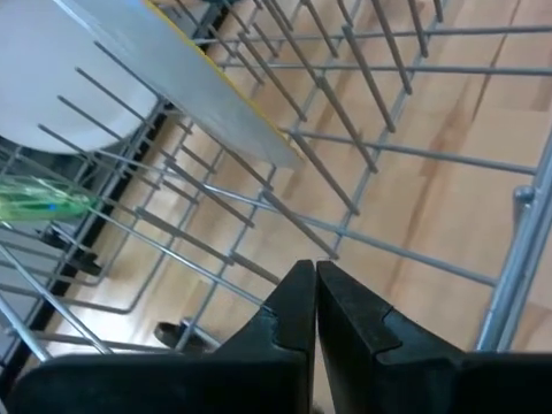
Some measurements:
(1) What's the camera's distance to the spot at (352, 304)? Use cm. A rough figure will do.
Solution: Approximately 8 cm.
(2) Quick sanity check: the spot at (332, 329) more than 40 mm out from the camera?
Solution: Yep
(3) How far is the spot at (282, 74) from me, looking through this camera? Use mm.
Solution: The spot at (282, 74) sits about 398 mm away.
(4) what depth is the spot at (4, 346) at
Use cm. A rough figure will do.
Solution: I'd say 44 cm.
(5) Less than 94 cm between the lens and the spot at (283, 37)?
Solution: Yep
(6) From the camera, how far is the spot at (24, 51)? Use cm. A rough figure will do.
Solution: Approximately 37 cm.
